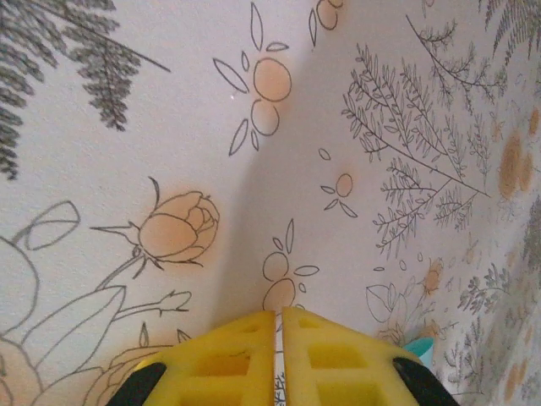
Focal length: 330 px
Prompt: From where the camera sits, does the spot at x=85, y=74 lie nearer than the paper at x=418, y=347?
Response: yes

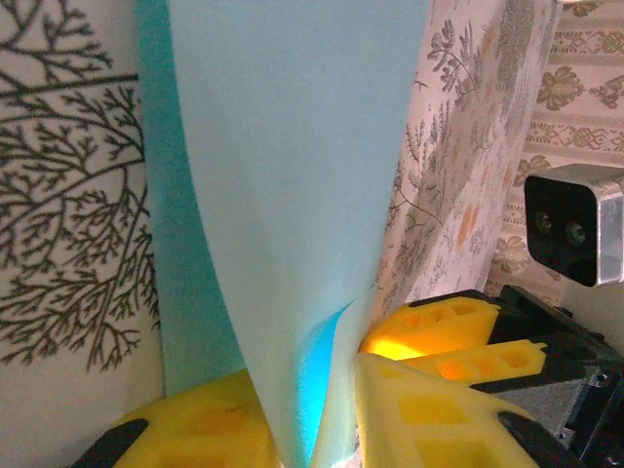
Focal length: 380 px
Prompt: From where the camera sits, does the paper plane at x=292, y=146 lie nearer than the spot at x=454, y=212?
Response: yes

